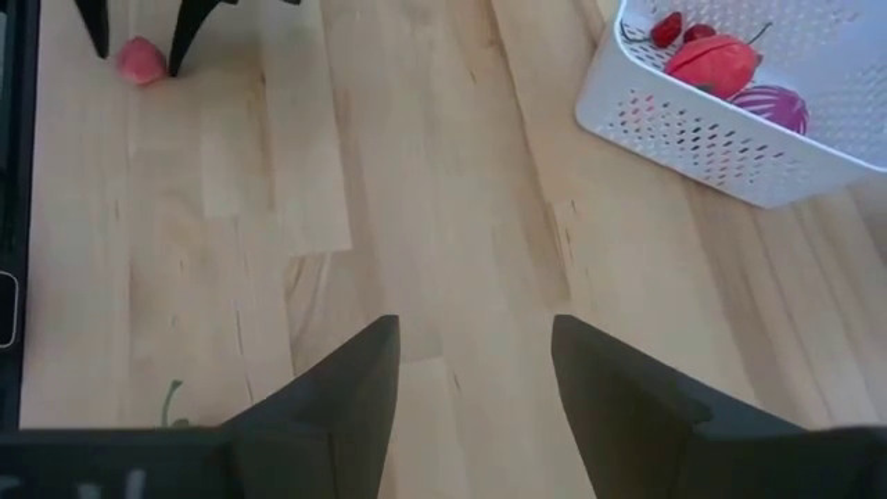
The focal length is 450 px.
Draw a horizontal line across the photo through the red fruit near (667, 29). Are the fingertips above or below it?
Below
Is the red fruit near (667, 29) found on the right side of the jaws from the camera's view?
Yes
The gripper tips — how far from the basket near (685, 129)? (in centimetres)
Approximately 25 cm
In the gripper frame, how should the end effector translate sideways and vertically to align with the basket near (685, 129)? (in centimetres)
15 cm to the right, 3 cm up
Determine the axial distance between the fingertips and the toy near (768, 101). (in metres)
Approximately 0.24 m
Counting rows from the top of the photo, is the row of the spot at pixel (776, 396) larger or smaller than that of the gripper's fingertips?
Larger
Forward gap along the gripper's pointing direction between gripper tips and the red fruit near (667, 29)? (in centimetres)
Approximately 30 cm
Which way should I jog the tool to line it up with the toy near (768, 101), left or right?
Right
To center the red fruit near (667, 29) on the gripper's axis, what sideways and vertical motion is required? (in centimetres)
17 cm to the right, 10 cm up
